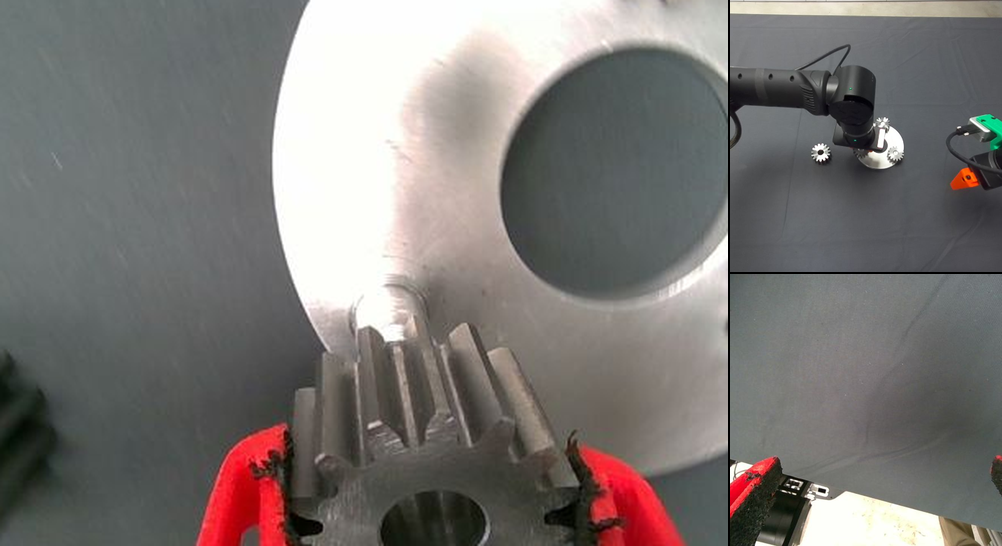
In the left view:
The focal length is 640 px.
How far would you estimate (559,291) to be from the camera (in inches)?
5.48

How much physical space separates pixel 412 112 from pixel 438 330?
0.046 m

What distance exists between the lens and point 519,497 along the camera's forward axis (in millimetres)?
82

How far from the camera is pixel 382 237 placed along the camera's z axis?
131mm

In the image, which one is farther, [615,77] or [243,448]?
[615,77]

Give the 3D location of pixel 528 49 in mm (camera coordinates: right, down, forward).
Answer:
(31, -42, 123)

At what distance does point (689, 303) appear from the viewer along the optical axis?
13.9cm

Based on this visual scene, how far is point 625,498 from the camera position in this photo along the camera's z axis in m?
0.080

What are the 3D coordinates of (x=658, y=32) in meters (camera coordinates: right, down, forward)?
(0.056, -0.046, 0.124)

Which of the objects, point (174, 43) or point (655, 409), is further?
point (655, 409)

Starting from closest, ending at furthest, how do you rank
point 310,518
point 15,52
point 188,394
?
point 310,518 → point 15,52 → point 188,394

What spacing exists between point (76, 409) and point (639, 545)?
4.79 inches

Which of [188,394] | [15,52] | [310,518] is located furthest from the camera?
[188,394]

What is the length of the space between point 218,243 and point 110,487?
0.068 meters

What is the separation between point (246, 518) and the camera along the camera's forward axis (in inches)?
3.23

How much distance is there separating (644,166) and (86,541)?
158 millimetres

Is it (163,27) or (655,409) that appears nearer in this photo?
(163,27)

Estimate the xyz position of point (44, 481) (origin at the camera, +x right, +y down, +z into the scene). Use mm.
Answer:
(-77, 50, 151)

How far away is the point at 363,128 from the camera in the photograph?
125mm

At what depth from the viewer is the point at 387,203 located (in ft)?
0.423

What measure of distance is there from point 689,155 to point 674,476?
0.080 metres

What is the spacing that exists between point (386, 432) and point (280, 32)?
82mm

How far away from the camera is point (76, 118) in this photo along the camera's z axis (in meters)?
0.127
